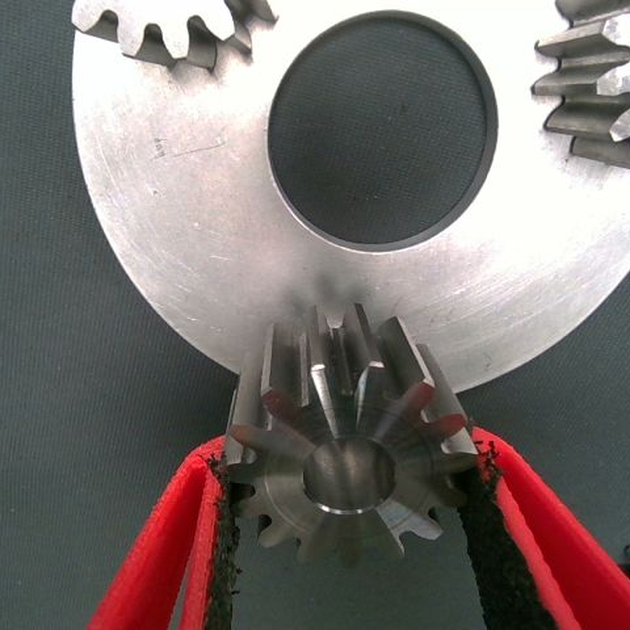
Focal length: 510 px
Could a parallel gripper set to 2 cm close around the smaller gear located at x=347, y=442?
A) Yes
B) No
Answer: B) No
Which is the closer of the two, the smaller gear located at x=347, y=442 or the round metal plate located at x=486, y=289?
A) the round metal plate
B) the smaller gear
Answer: B) the smaller gear
